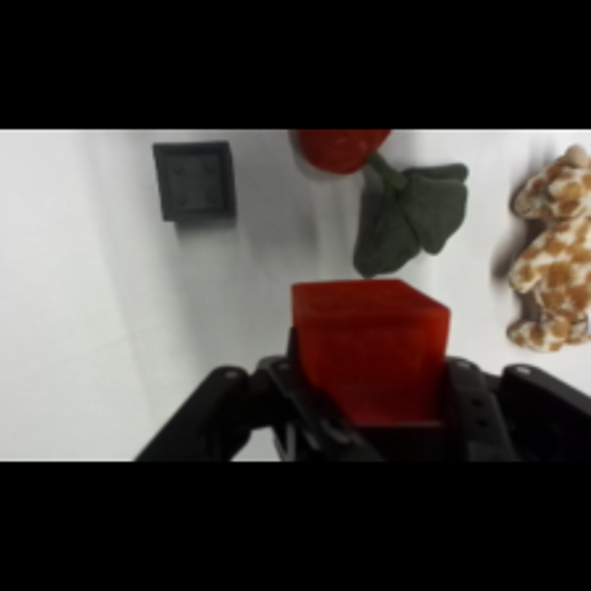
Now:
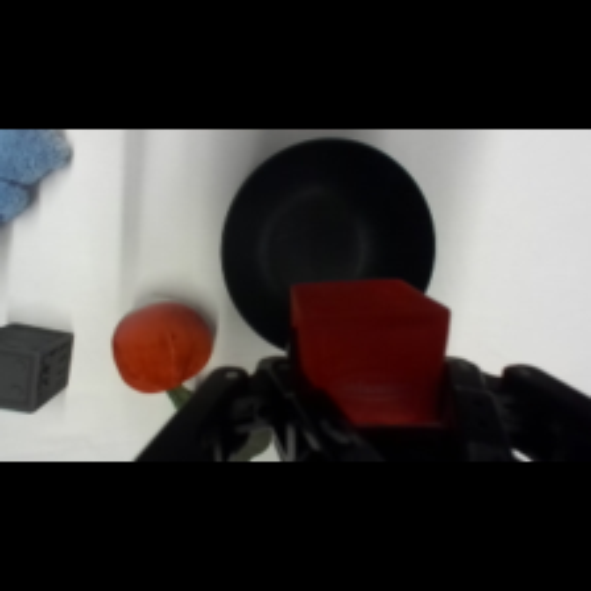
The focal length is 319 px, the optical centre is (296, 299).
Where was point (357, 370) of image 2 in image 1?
moved
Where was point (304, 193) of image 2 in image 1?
out of view
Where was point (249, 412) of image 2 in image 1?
on the gripper
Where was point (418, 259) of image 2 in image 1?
out of view
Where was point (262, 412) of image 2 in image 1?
on the gripper
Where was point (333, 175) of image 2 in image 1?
out of view
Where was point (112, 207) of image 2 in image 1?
out of view
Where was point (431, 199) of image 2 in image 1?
out of view
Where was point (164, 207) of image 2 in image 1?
out of view
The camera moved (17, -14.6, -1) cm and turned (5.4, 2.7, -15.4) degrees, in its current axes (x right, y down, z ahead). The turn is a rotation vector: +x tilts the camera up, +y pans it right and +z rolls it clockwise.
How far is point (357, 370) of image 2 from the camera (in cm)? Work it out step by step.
Match in image 1: it moved, so can't triangulate
Estimated depth ≈ 11.2 cm
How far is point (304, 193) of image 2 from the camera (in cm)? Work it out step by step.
Match in image 1: out of view, so can't triangulate
Estimated depth ≈ 29.5 cm
